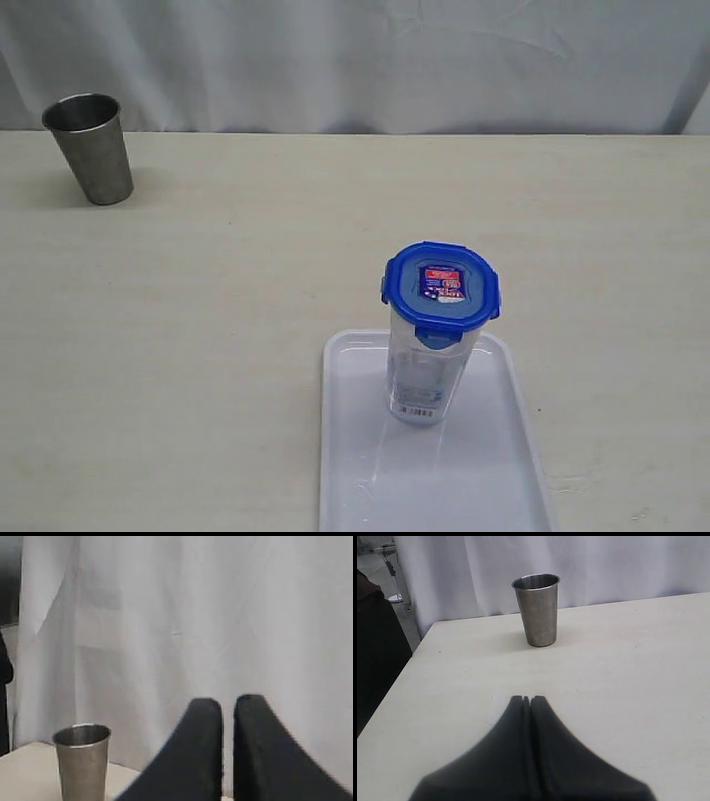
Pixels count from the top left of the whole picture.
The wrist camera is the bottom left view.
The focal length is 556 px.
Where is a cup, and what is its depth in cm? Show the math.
Location: (82, 770)
Opposite edges: (59, 772), (106, 772)
Span in pixels = 106 - 59 = 47 px
Physical span ≈ 7.2 cm
Distance = focal length * physical span / span in pixels = 556 * 7.2 / 47 = 85.2 cm
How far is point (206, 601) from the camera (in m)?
0.918
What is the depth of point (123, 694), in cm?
104.1
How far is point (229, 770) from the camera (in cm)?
12.1
